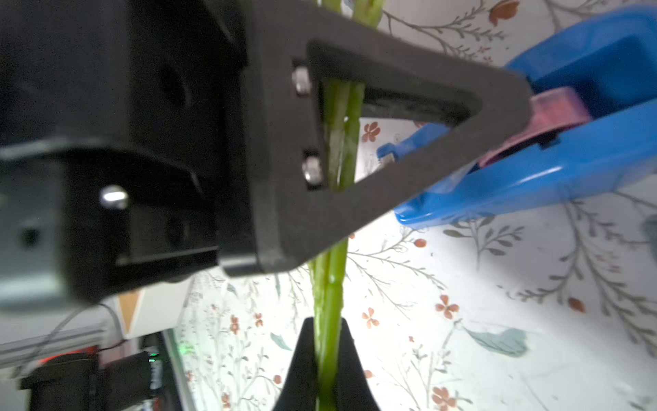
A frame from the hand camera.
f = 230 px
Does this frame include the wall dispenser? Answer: No
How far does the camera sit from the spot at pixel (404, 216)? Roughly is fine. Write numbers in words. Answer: Fourteen centimetres
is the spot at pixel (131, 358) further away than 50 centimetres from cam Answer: No
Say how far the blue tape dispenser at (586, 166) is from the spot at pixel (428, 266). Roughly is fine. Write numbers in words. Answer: Nine centimetres
